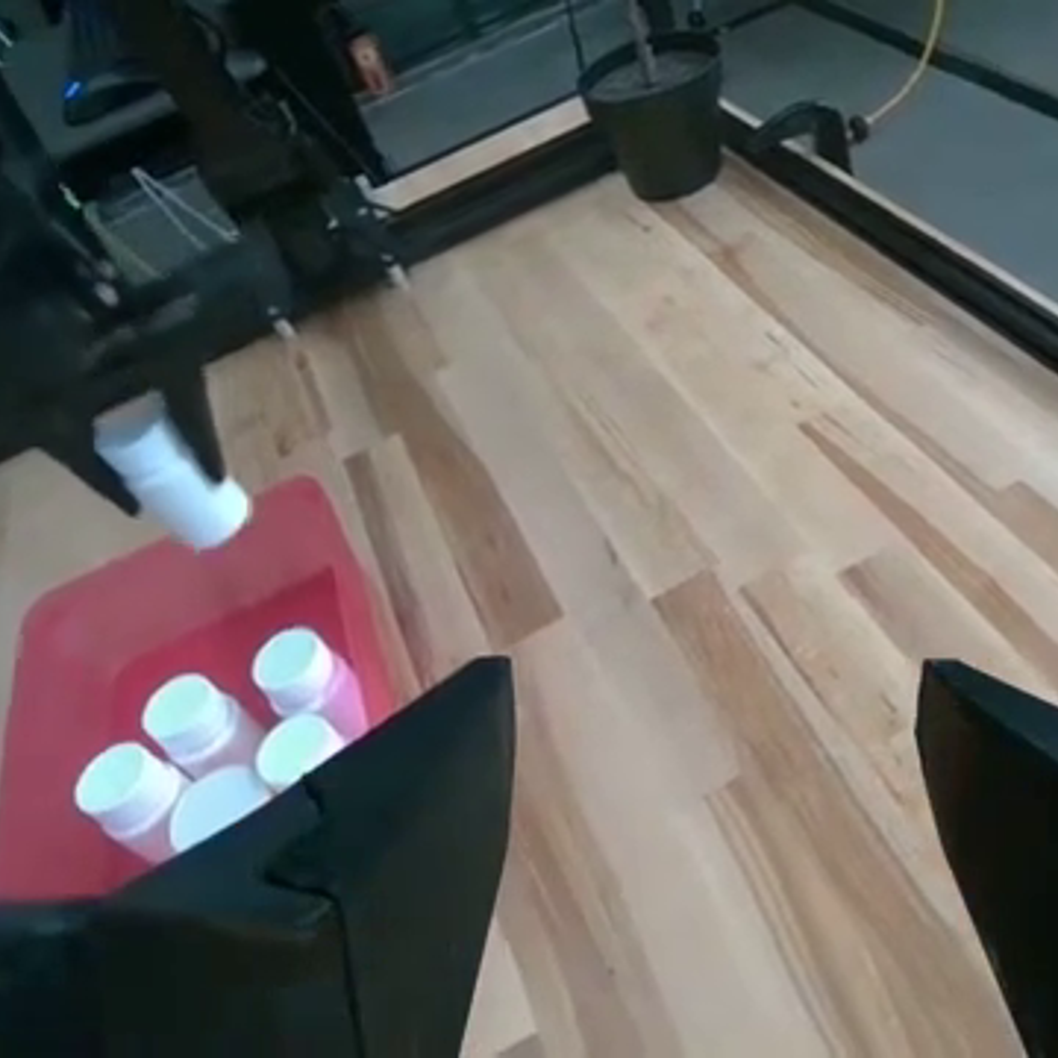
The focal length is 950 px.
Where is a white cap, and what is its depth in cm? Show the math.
Pixel: (292, 745)
Edges: (261, 772), (330, 723)
Span in pixels = √((330 - 261)² + (772 - 723)²) = 85 px
Real span ≈ 3.5 cm
Distance = focal length × real span / span in pixels = 950 × 3.5 / 85 = 39.1 cm
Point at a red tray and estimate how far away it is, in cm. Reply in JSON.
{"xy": [174, 612], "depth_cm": 58.3}
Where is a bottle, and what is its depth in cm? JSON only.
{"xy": [130, 789], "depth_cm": 42.9}
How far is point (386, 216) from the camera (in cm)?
87.1
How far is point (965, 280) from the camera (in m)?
0.616
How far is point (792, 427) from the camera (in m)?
0.583
